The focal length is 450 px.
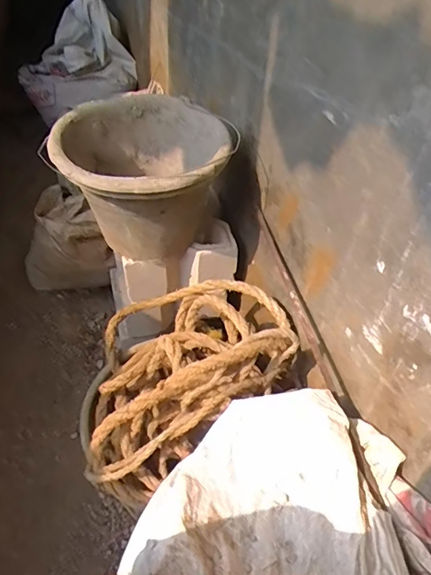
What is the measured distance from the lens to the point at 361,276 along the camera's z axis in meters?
0.513

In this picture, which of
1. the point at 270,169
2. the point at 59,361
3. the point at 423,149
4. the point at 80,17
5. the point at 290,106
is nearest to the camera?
the point at 423,149

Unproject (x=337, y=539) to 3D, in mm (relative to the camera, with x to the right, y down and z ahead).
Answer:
(112, 230, 416)

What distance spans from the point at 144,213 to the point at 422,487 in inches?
18.91

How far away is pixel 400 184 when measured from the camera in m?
0.427

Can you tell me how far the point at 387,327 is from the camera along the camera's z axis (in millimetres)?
480

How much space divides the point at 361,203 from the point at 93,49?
55.46 inches

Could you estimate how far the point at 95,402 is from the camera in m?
0.675

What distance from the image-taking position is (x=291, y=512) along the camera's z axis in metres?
0.433

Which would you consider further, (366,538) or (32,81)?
(32,81)

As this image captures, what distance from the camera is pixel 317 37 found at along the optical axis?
0.520 m

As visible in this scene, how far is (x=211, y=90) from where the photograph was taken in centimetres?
90.8

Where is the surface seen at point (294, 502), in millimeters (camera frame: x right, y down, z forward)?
(76, 207, 439)

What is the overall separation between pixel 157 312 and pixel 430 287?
54.6 cm

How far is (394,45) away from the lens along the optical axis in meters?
0.410

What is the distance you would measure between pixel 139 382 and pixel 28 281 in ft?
1.991

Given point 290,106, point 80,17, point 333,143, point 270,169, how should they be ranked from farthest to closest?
point 80,17 → point 270,169 → point 290,106 → point 333,143

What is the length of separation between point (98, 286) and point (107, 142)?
1.354 ft

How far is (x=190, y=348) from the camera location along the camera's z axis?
70.8 cm

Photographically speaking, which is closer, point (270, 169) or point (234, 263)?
point (270, 169)

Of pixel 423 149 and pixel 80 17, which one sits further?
pixel 80 17

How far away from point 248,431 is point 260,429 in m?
0.013

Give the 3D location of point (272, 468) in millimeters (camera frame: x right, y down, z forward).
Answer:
(57, 182, 456)
